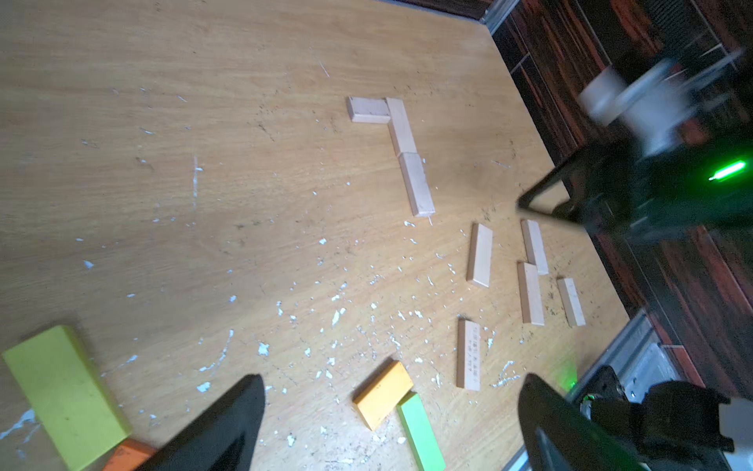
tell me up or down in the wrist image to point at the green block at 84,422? down
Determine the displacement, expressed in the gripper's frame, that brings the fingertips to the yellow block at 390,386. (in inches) 0.2 right, 6.5 down, 4.6 forward
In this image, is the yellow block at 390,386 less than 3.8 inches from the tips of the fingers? no
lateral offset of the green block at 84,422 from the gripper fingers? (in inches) 8.1 left
